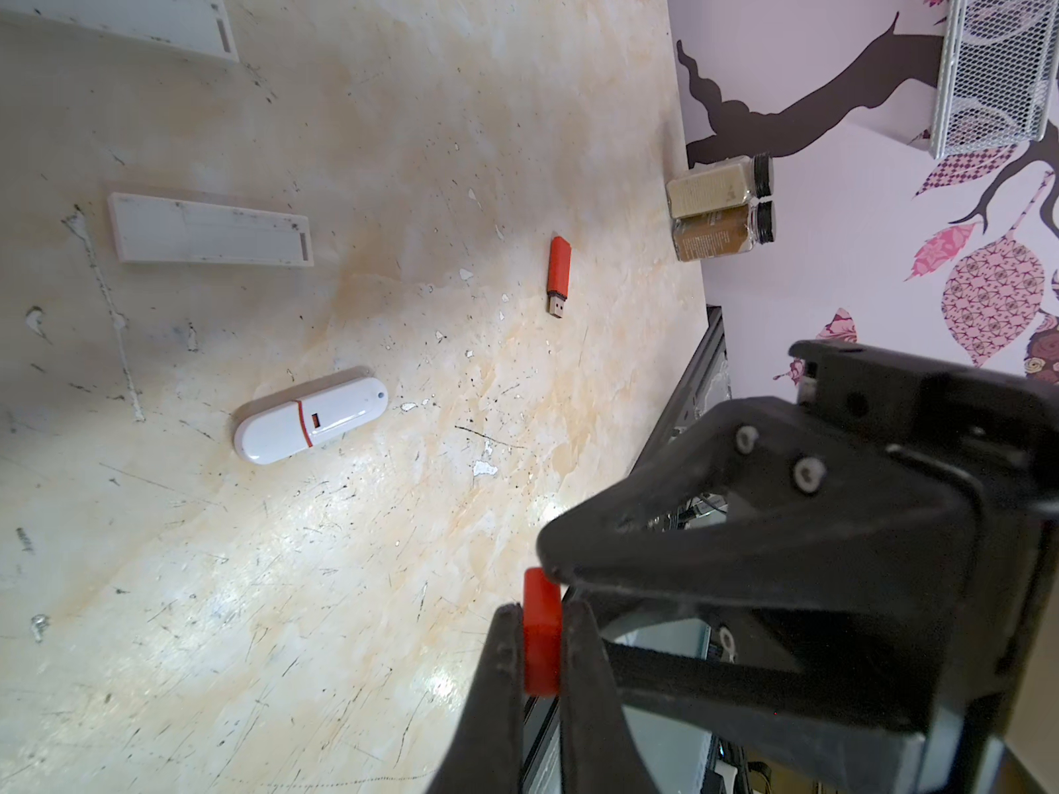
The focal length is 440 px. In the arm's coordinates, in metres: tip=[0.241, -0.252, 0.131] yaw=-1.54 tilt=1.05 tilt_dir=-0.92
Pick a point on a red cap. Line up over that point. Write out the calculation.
Red cap: pixel (541, 646)
Spot straight below the gripper: (271, 540)
Gap right in the image ≈ -0.008 m (as if seen from straight overhead; perspective puts the point's pixel right of the landing spot)
Gap up in the image ≈ 0.002 m
Image right, in the arm's axes = (cos(yaw), sin(yaw)) = (cos(-1.54), sin(-1.54)) = (0.031, -1.000)
Image up, in the arm's axes = (-sin(yaw), cos(yaw)) = (1.000, 0.031)
Move = gap right * image right + gap up * image up = -0.008 * (0.031, -1.000) + 0.002 * (1.000, 0.031) = (0.002, 0.008) m
New position = tip + move = (0.241, -0.252) + (0.002, 0.008) = (0.243, -0.244) m
Distance to move = sqrt(0.002^2 + 0.008^2) = 0.008 m
Lined up before the move (within 0.02 m)? 0.008 < 0.02, so yes
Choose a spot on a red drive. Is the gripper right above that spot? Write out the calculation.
Red drive: pixel (560, 276)
Spot straight below the gripper: (271, 540)
Gap right in the image ≈ 0.187 m
Gap up in the image ≈ 0.133 m
Image right, in the arm's axes = (cos(yaw), sin(yaw)) = (cos(-1.54), sin(-1.54)) = (0.031, -1.000)
Image up, in the arm's axes = (-sin(yaw), cos(yaw)) = (1.000, 0.031)
Move = gap right * image right + gap up * image up = 0.187 * (0.031, -1.000) + 0.133 * (1.000, 0.031) = (0.139, -0.183) m
New position = tip + move = (0.241, -0.252) + (0.139, -0.183) = (0.380, -0.435) m
Distance to move = sqrt(0.139^2 + (-0.183)^2) = 0.230 m
Lined up (within 0.02 m)? 0.230 >= 0.02, so no
